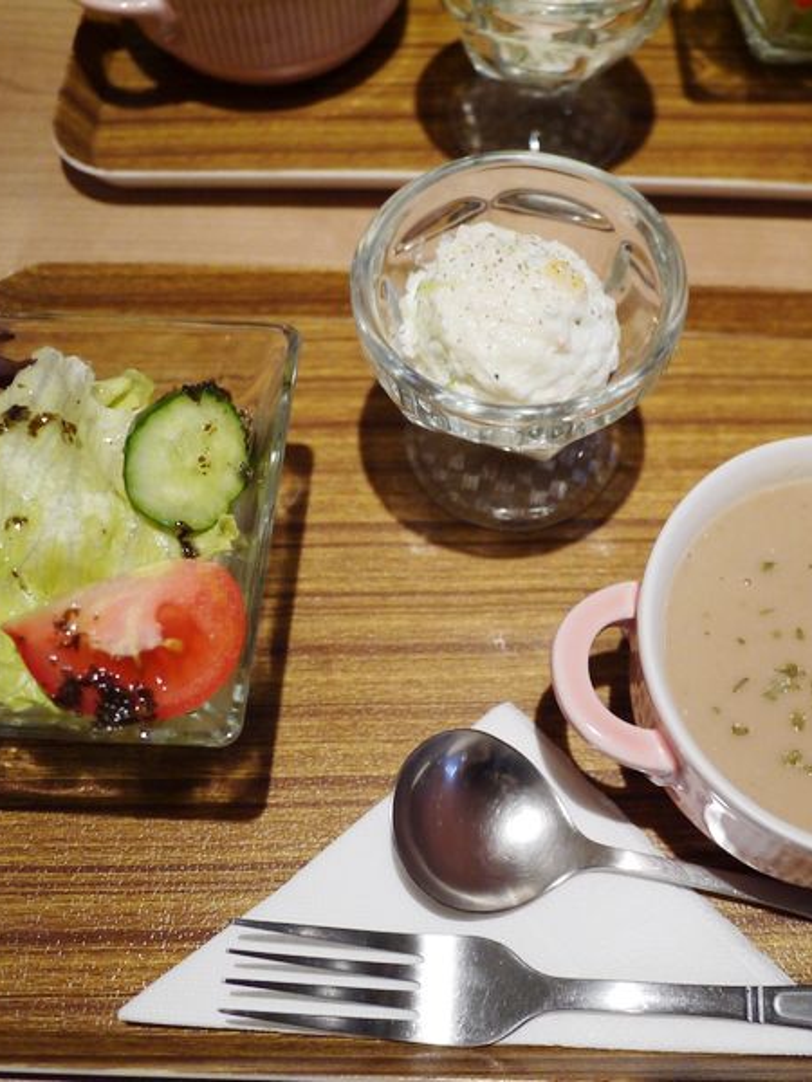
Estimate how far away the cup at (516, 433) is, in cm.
31.5
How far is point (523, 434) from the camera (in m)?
0.279
